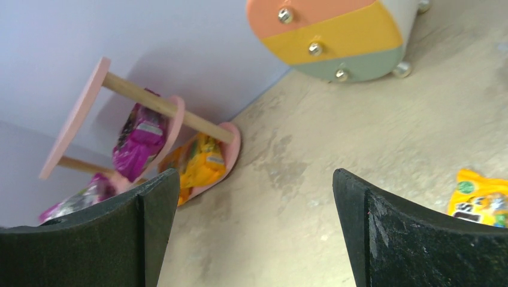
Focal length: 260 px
[request] Suppose the purple bag near [142, 140] gets nudged to the left in the picture; would it end up more centred?
[reply] No.
[request] Which direction, right or left, would the yellow pack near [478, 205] travel in this view if relocated to the gripper's other side?
[reply] Left.
[request] In standard image coordinates, is the x value of the purple bag near [142, 140] less than half the image width?
[reply] Yes.
[request] To move the yellow pack toward the frame edge it is already nearest, should the wrist yaw right or left?
[reply] Left.
